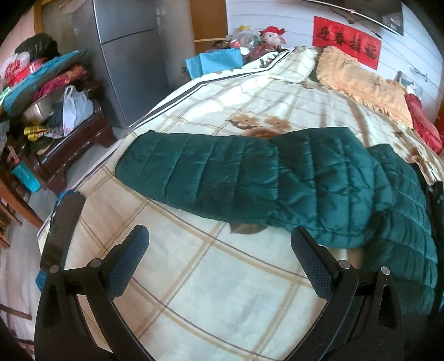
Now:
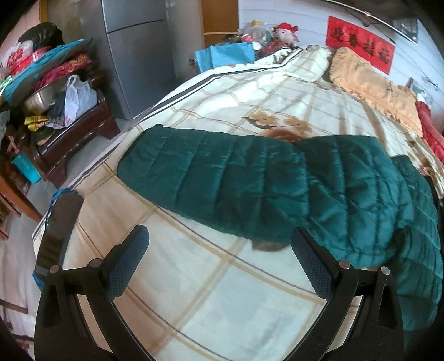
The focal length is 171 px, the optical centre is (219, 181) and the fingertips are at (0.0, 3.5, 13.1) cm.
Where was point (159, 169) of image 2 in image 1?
[150, 168]
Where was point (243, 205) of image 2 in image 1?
[219, 193]
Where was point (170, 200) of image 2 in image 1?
[160, 193]
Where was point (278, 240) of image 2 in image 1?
[250, 222]
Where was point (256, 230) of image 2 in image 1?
[232, 214]
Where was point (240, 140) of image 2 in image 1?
[220, 140]
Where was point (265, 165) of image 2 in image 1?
[241, 159]
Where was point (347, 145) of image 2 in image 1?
[317, 136]
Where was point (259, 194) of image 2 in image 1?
[233, 184]
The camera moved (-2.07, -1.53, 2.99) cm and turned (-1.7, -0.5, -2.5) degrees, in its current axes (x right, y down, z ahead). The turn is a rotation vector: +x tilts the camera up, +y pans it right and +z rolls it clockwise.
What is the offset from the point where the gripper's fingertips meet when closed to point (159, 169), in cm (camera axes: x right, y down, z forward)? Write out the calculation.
Same point in image 1: (150, 168)
Lens distortion: small
Without the rotation = (150, 168) rotated by (1.7, 0.5, 2.5) degrees = (152, 160)
Parallax in y = 160 − 169 = -9 px, too small to triangulate
Estimated depth ≈ 19.9 cm
Right of the camera ≈ -7.3 cm
Down from the camera ≈ -1.5 cm
From the fingertips = (right, down, depth) − fingertips = (-7.3, -1.5, 19.9) − (0.0, 3.5, 13.1) = (-7.3, -5.0, 6.8) cm
Between the fingers? no
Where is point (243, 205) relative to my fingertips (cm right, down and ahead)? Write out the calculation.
Same point in image 1: (219, 193)
Lens distortion: small
Without the rotation = (219, 193) rotated by (1.7, 0.5, 2.5) degrees = (220, 188)
Parallax in x = 220 − 243 = -23 px
Pixels from centre = 220 − 219 = 1 px
Depth = (focal length × move right − pixels from centre × move ahead) / parallax = (171 × (-2.07) − 1 × 2.99) / (-23) = (-353.97 − 2.99) / (-23) = -356.96 / (-23) = 15.5 cm
Right of the camera = (x − centre x) × depth / focal length = (243 − 219) × 15.5 / 171 = 2.2 cm
Down from the camera = (y − centre y) × depth / focal length = (205 − 181) × 15.5 / 171 = 2.2 cm
From the fingertips = (right, down, depth) − fingertips = (2.2, 2.2, 15.5) − (0.0, 3.5, 13.1) = (2.2, -1.3, 2.4) cm
Between the fingers? no
